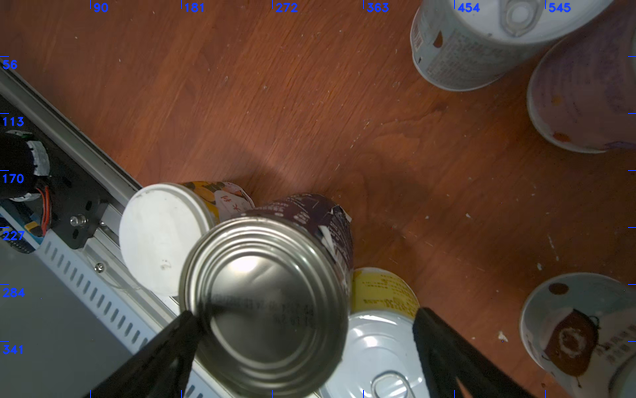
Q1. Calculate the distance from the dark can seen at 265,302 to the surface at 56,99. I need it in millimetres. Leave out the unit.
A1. 333

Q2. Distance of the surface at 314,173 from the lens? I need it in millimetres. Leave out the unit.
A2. 189

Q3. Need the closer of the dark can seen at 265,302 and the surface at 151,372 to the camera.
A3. surface at 151,372

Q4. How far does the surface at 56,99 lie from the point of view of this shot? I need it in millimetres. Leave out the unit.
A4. 245

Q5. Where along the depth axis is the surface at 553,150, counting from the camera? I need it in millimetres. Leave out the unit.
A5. 152

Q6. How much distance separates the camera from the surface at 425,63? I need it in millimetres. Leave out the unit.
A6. 152

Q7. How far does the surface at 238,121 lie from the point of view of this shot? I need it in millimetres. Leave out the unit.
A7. 200

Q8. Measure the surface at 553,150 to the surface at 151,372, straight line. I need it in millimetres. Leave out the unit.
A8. 244

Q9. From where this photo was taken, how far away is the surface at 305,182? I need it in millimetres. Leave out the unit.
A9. 191

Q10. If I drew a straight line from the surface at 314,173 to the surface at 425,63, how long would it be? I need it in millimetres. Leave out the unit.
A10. 107

